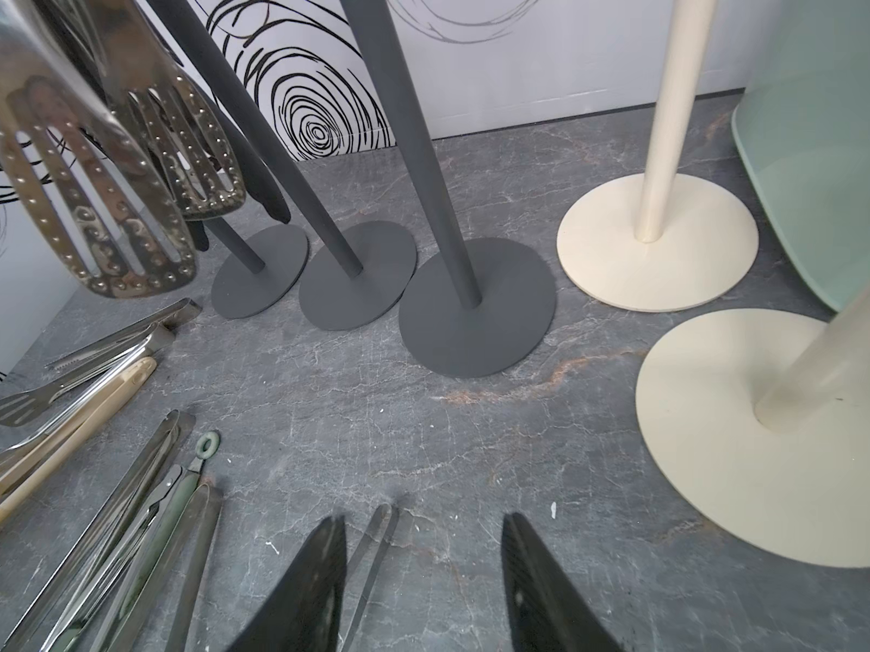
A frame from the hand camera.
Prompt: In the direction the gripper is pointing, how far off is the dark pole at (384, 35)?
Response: Around 142 millimetres to go.

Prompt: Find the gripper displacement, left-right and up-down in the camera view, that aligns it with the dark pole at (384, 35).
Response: 19 millimetres to the left and 124 millimetres up, roughly.

